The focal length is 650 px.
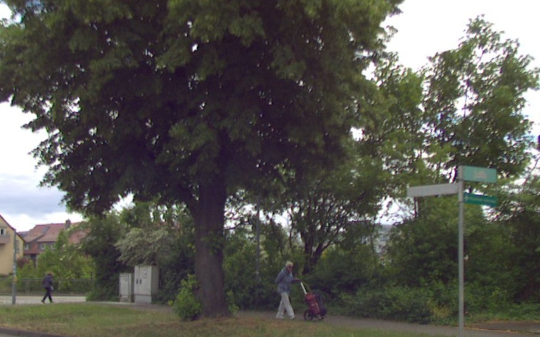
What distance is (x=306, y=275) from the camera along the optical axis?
65.6 feet

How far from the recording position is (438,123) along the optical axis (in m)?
21.6

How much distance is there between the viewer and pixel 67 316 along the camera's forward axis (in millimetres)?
15975

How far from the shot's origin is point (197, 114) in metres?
13.1

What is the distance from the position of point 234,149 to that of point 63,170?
12.6ft

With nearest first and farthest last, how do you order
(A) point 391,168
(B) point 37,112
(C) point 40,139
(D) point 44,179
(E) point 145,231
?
1. (D) point 44,179
2. (C) point 40,139
3. (B) point 37,112
4. (A) point 391,168
5. (E) point 145,231

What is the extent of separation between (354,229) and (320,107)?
28.6 feet

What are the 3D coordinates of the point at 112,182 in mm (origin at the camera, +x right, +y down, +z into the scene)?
(-3736, 309, 15294)

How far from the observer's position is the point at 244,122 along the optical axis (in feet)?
40.8

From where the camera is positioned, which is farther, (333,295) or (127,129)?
(333,295)

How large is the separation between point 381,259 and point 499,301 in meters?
3.06

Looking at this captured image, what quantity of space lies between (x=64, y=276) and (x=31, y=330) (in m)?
32.3

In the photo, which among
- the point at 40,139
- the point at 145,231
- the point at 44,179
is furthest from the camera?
the point at 145,231

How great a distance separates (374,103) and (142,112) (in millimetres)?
5285

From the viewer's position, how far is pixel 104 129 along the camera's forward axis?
1426 cm

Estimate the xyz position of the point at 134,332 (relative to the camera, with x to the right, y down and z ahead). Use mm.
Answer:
(-2826, 3306, 13132)

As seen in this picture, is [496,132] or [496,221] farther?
[496,132]

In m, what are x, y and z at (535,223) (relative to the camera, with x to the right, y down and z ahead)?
(7.00, 1.47, 18.45)

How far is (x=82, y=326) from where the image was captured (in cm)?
1449

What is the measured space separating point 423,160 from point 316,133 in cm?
658

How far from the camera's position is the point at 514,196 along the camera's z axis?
18.7 metres

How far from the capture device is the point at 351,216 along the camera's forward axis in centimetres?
2206
